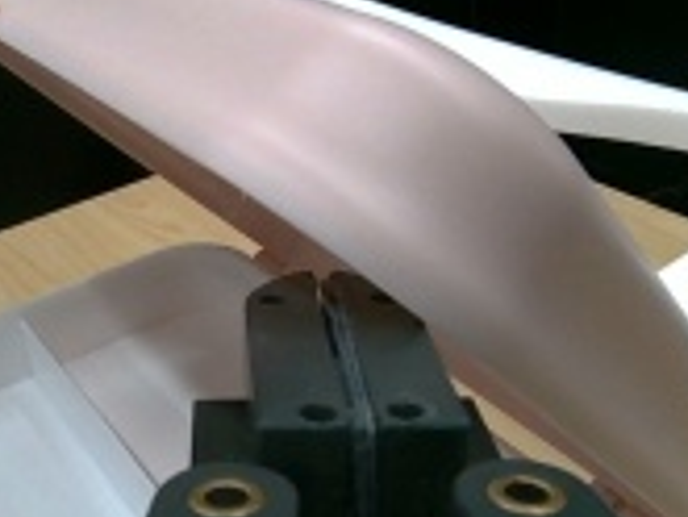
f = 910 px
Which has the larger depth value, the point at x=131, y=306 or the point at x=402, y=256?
the point at x=131, y=306
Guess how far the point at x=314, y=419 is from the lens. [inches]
3.2 inches
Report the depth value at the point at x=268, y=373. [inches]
3.4 inches
